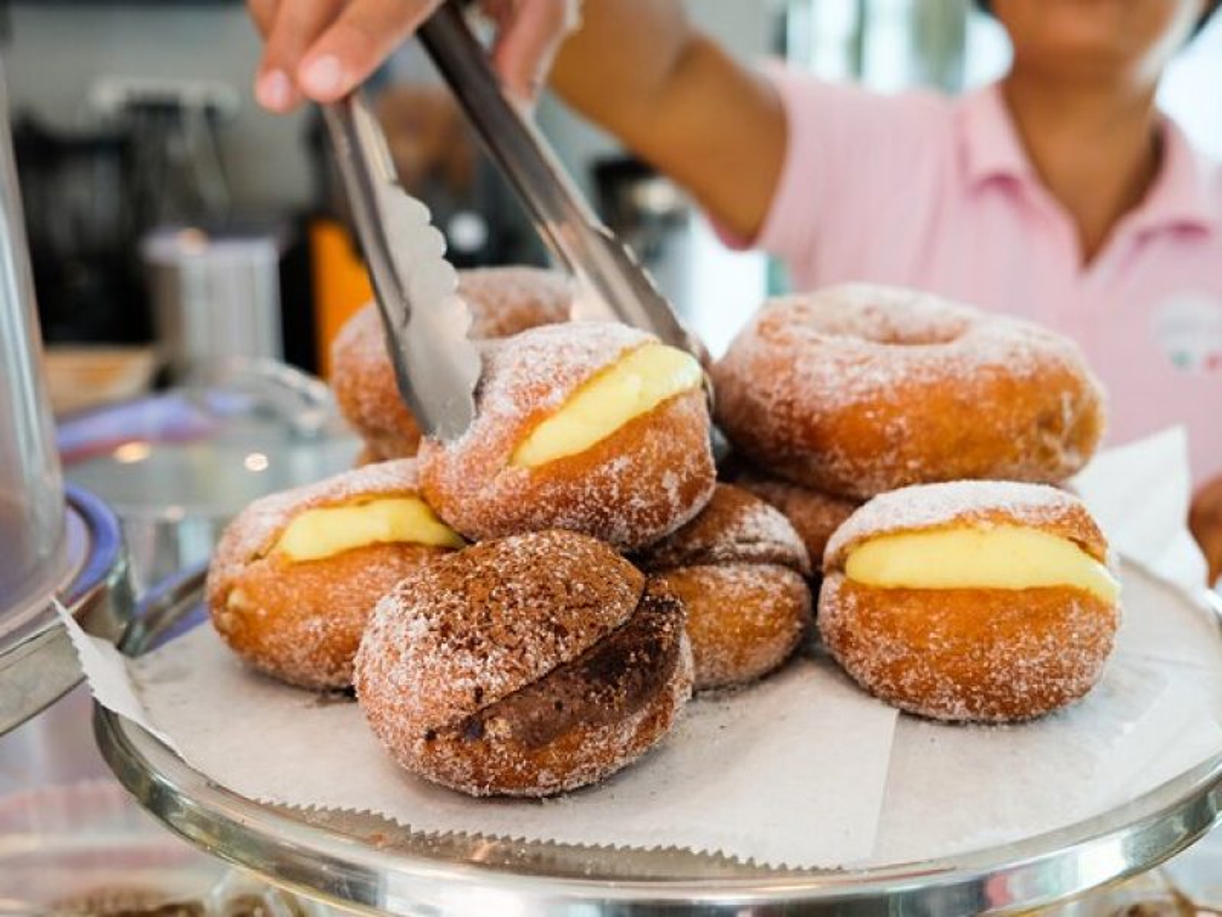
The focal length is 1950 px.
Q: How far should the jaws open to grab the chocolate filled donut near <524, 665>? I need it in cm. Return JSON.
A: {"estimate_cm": 7.5}
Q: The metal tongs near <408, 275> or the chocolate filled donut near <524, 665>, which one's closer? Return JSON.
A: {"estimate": "chocolate filled donut"}
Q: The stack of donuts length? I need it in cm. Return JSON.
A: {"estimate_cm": 22.1}
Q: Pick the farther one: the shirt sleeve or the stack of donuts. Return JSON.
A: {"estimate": "shirt sleeve"}
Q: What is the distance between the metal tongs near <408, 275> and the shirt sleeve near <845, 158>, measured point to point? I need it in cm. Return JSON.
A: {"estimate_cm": 66.1}
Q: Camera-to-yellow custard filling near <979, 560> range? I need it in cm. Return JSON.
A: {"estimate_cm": 47.9}
